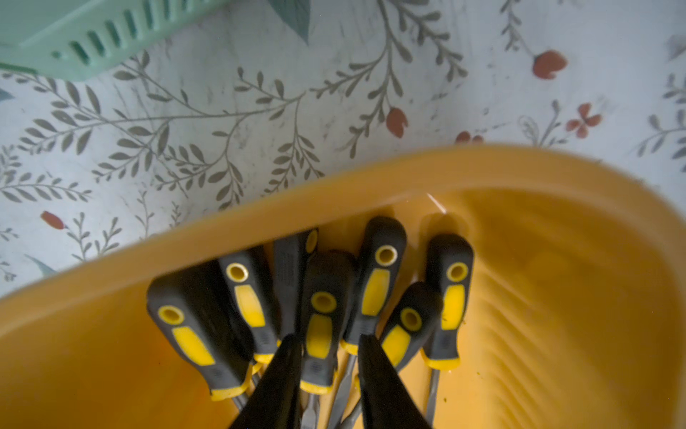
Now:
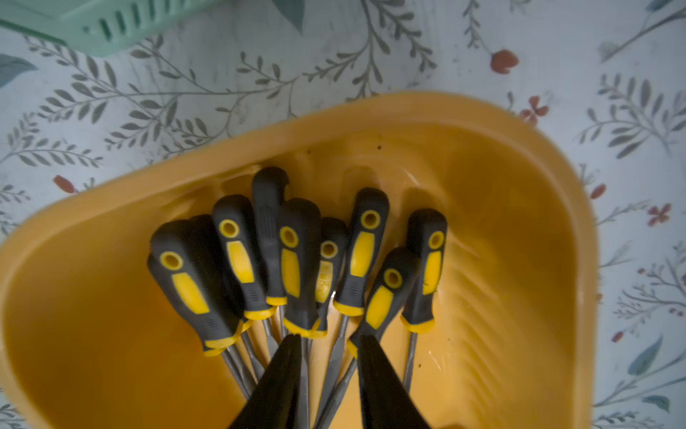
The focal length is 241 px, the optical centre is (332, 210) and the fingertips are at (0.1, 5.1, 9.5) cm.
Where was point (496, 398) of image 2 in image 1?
out of view
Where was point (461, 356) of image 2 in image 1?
[492, 391]
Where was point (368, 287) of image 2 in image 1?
[381, 325]
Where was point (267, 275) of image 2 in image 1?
[280, 317]
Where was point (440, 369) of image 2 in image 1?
[468, 403]
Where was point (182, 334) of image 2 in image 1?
[186, 377]
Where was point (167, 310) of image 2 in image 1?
[170, 354]
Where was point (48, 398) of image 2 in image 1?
out of view
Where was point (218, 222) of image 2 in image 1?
[224, 265]
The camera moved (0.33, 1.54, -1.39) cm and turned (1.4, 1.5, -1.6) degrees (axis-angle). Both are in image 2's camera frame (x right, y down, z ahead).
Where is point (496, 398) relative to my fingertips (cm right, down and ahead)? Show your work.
Same point in image 1: out of view, so can't triangulate
Estimated depth ~ 12.2 cm
Right of the camera ~ 8.4 cm
Down from the camera ~ 8.9 cm
From the fingertips = (right, down, depth) - fingertips = (8.4, 8.9, 12.2) - (0.1, 5.1, 9.5) = (8.3, 3.8, 2.7) cm
If I closed now, would that point be between the fingertips? no
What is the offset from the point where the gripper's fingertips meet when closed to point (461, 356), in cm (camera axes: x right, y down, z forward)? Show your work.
Same point in image 1: (492, 391)
Lens distortion: small
Corrected for the turn = (492, 391) rotated by (-1.4, -1.5, 1.6) degrees = (481, 402)
Parallax in y = 402 - 356 = 46 px
Pixels from centre = 402 - 210 = 192 px
Depth = (focal length * move down - pixels from centre * move ahead) / parallax = (241 * 1.54 - 192 * (-1.39)) / 46 = (371.14 - (-266.88)) / 46 = 638.02 / 46 = 13.9 cm
Right of the camera ~ 7.5 cm
Down from the camera ~ 7.9 cm
From the fingertips = (right, down, depth) - fingertips = (7.5, 7.9, 13.9) - (0.1, 5.1, 9.5) = (7.4, 2.8, 4.4) cm
If I closed now, would that point be between the fingertips? no
